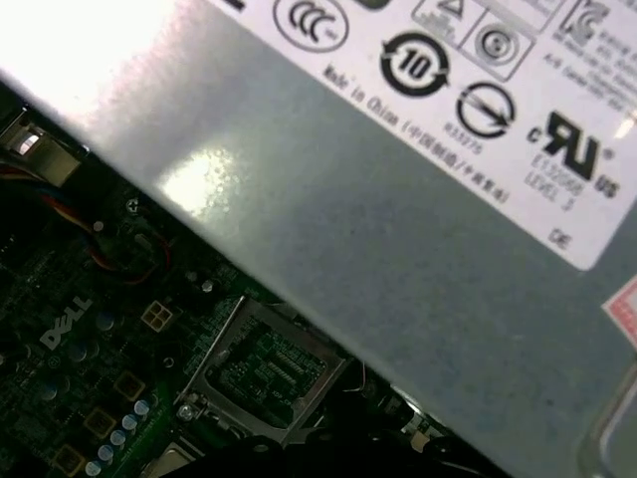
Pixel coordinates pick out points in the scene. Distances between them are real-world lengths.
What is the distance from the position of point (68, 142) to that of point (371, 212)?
0.540 ft

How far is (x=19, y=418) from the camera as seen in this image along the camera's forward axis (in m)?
0.165

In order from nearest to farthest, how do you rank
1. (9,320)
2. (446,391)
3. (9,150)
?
1. (446,391)
2. (9,150)
3. (9,320)

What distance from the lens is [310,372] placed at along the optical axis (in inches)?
6.82

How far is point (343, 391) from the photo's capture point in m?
0.172

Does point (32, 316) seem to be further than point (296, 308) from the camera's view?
Yes

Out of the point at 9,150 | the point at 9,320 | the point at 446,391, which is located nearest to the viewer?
the point at 446,391

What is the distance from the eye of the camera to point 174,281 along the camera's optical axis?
0.568 ft

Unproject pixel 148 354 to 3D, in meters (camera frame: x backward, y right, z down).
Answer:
(-0.171, -0.074, 0.048)

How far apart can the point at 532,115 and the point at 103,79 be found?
4.2cm

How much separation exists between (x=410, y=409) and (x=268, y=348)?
0.068 meters

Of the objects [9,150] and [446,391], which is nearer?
[446,391]

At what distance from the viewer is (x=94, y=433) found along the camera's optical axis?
6.32 inches

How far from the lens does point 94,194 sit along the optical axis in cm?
17.2

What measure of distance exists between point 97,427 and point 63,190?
97 millimetres

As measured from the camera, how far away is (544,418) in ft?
0.116

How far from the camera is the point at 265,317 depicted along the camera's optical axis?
17.5 centimetres

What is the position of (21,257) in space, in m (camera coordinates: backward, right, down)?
(-0.173, -0.132, 0.006)

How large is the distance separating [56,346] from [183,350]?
0.055 metres

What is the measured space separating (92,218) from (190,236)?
0.044m

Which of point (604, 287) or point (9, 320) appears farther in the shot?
point (9, 320)

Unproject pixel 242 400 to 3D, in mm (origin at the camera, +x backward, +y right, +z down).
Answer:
(-170, -33, 68)

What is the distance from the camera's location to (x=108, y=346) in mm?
170
